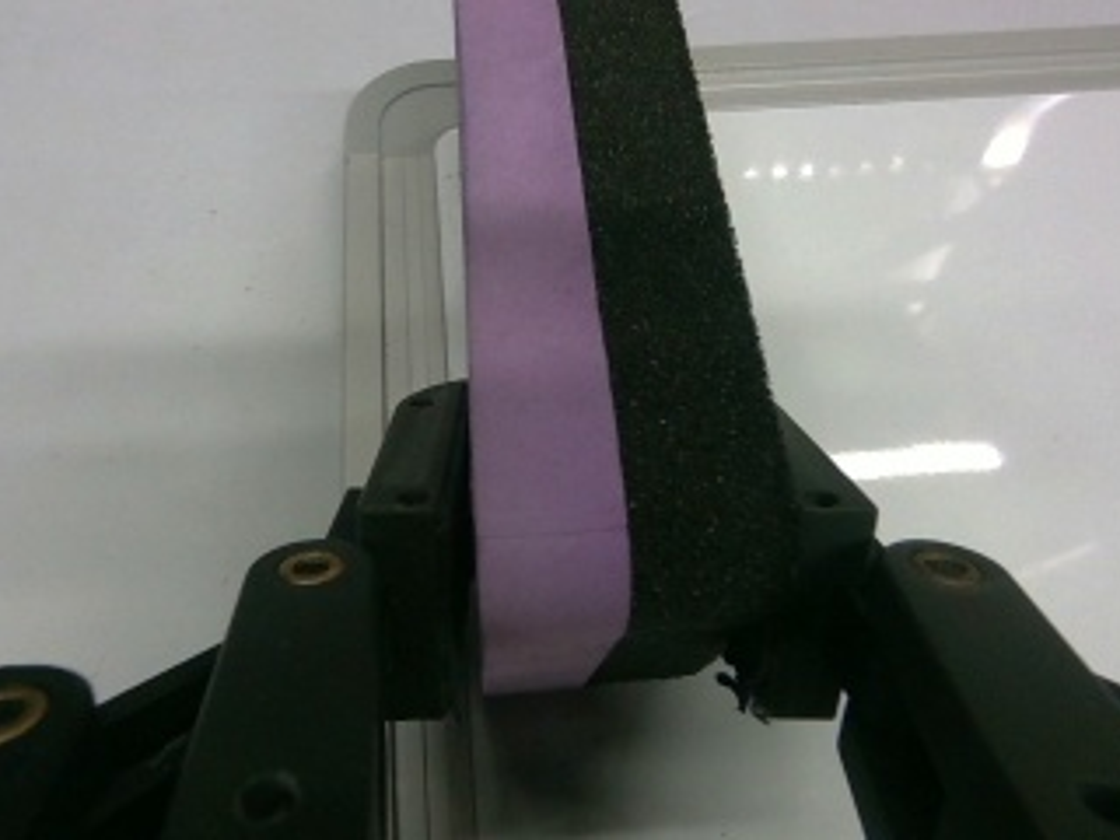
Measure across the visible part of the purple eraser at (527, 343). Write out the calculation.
Actual size ≈ 1.1 cm
Edges: (469, 347), (602, 340)
Size in pixels = √((602 - 469)² + (347 - 340)²) = 133 px
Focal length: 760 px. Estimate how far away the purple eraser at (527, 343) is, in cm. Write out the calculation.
Depth = focal length · actual size / size in pixels = 760 · 1.1 / 133 = 6.3 cm
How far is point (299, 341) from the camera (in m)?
0.141
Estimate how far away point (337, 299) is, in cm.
14.5
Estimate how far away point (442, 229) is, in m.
0.141
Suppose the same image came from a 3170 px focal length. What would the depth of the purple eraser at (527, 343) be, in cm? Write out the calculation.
Depth = focal length · actual size / size in pixels = 3170 · 1.1 / 133 = 26.2 cm
